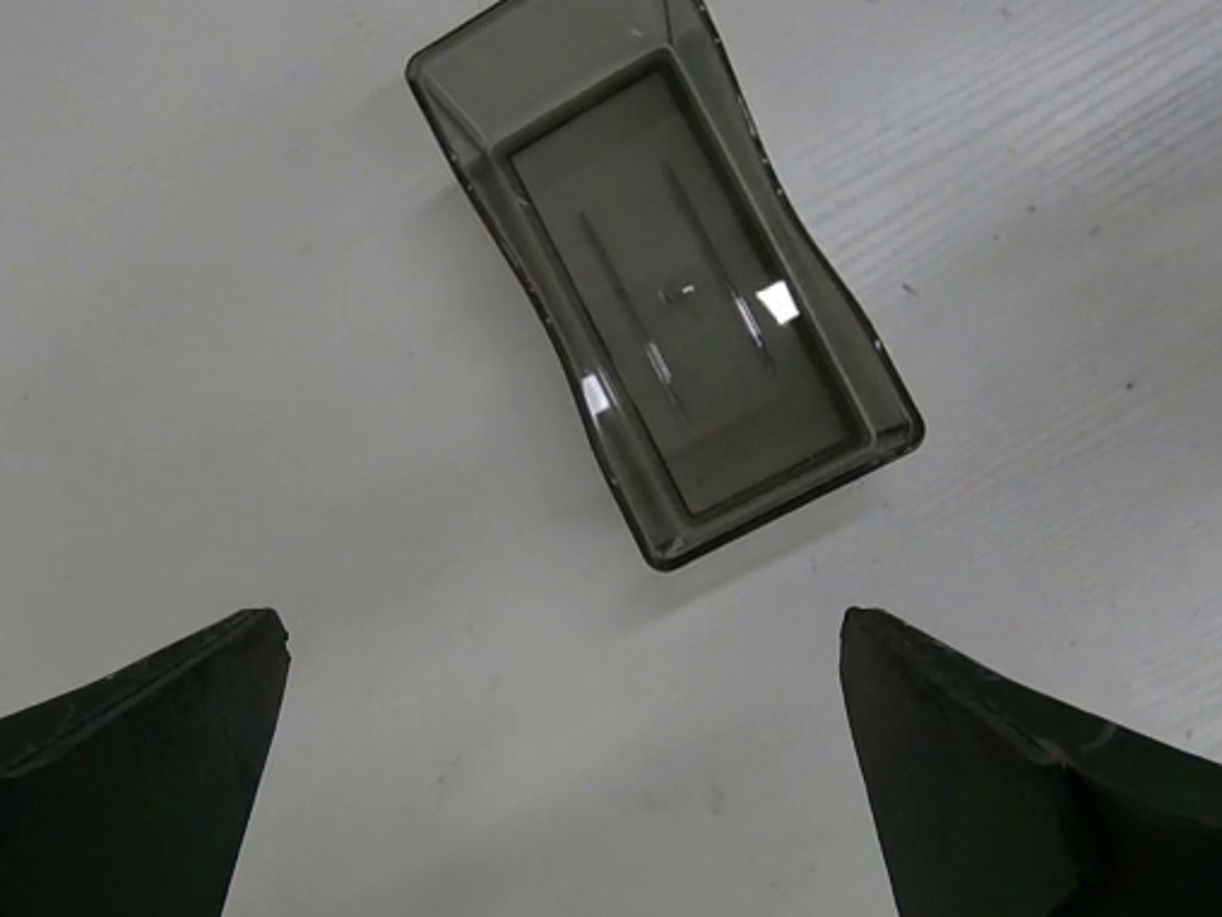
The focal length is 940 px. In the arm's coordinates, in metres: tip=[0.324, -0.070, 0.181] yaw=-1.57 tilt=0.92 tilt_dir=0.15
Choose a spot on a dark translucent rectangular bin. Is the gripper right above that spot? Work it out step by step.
Dark translucent rectangular bin: at (732, 374)
Spot straight below the gripper: (672, 582)
Offset right in the picture ≈ 0.021 m
Offset up in the picture ≈ 0.068 m
Picture right, in the arm's axes = (cos(yaw), sin(yaw)) = (cos(-1.57), sin(-1.57)) = (0.001, -1.000)
Picture up, in the arm's axes = (-sin(yaw), cos(yaw)) = (1.000, 0.001)
Move = offset right × picture right + offset up × picture up = 0.021 × (0.001, -1.000) + 0.068 × (1.000, 0.001) = (0.068, -0.021) m
Goal = tip + move = (0.324, -0.070) + (0.068, -0.021) = (0.392, -0.091) m
Length of the move = √(0.068² + (-0.021)²) = 0.071 m
Lined up (within 0.02 m)? 0.071 ≥ 0.02, so no
